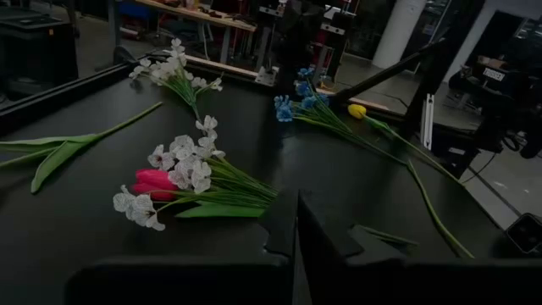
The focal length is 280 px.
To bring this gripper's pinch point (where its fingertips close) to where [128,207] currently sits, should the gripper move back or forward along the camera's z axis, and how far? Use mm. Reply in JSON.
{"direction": "forward", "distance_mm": 143}

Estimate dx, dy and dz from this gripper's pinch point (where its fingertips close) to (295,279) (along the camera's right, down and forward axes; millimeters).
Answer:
(12, 101, 154)

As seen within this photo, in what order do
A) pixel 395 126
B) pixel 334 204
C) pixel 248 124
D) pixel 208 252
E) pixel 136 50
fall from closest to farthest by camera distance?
pixel 208 252 → pixel 334 204 → pixel 248 124 → pixel 395 126 → pixel 136 50

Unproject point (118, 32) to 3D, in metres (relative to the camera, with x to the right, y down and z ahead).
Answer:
(-1.739, -1.375, 3.053)

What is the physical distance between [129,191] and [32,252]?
0.334 ft

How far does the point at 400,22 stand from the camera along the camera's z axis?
489.0 cm

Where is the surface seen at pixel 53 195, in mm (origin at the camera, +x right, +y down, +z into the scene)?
(-228, 42, 283)

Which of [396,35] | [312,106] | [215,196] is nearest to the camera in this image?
[215,196]

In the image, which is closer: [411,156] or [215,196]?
[215,196]

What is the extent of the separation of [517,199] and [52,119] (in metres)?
3.418

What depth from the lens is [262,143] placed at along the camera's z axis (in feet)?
1.593

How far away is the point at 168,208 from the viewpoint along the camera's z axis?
30.3 cm

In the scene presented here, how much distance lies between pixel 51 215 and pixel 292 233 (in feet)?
0.963

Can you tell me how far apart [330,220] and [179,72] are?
1.995 feet

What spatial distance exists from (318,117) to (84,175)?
44.6 cm

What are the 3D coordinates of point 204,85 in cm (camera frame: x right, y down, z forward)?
(-16.0, -16.2, 64.3)

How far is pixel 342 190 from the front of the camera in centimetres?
41.8

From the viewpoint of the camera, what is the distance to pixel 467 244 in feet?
1.223

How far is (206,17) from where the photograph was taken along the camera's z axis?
2515mm

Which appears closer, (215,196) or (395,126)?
(215,196)

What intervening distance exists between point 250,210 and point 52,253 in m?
0.186

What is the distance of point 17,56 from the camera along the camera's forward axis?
187.7 cm

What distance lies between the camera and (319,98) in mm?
625

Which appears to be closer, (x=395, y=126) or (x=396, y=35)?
(x=395, y=126)

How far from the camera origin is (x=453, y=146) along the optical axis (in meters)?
0.769

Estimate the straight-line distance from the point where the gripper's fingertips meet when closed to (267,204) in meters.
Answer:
0.228

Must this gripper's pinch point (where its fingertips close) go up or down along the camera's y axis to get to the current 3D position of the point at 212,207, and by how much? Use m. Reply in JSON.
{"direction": "down", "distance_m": 0.040}
